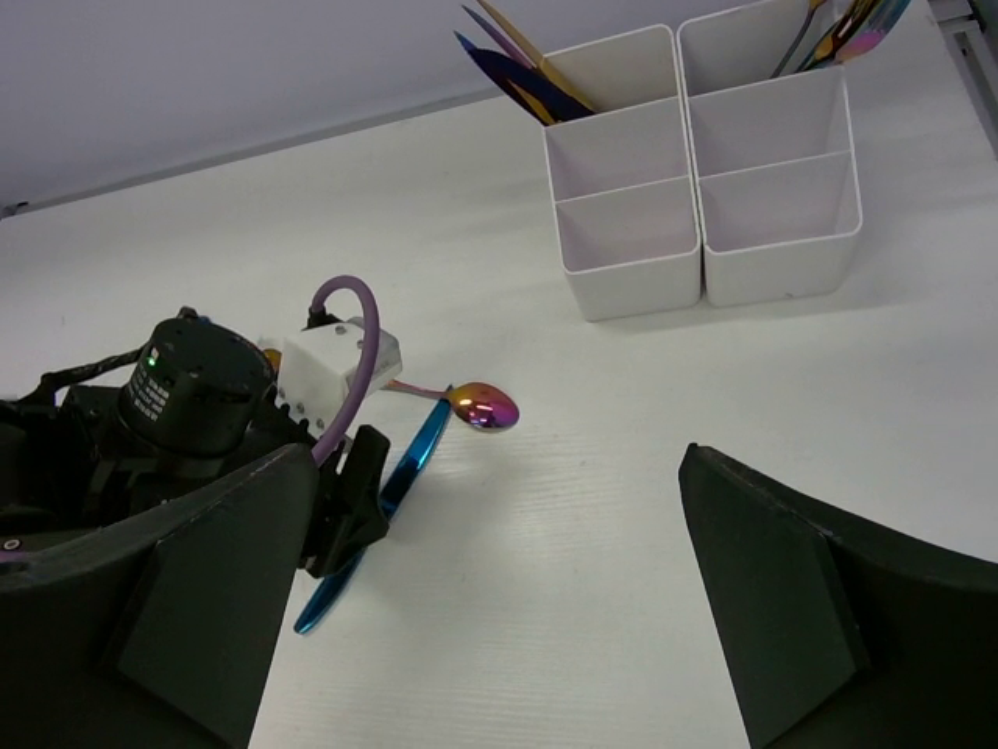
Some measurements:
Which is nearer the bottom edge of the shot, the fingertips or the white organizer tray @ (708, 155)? The fingertips are closer to the bottom edge than the white organizer tray @ (708, 155).
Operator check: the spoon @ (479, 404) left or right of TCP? It's left for the spoon @ (479, 404).
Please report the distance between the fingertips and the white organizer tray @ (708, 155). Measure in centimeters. 37.7 cm from the fingertips.
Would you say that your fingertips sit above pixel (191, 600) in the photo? Yes.
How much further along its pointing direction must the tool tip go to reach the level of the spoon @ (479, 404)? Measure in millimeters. About 206 mm, forward only.
